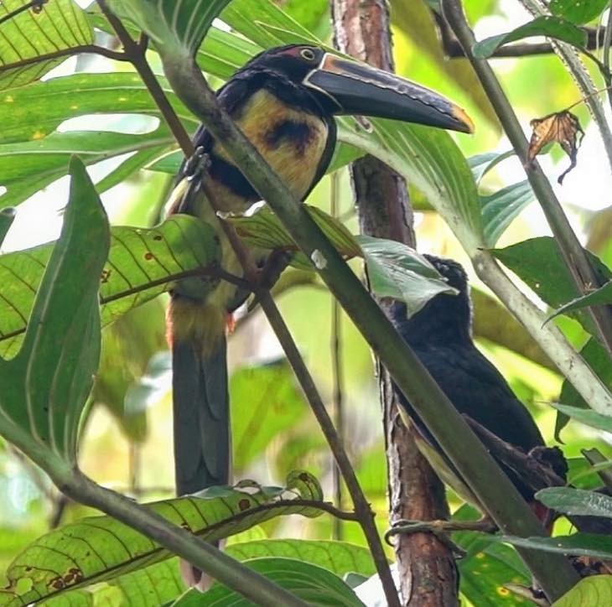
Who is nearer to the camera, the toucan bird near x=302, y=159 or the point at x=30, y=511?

toucan bird near x=302, y=159

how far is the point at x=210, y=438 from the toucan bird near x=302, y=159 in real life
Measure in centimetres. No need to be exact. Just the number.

20

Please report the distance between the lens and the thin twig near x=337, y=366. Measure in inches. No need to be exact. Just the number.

53

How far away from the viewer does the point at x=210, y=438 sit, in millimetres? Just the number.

1246

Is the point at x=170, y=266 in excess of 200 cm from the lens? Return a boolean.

false

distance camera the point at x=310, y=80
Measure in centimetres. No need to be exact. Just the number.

126

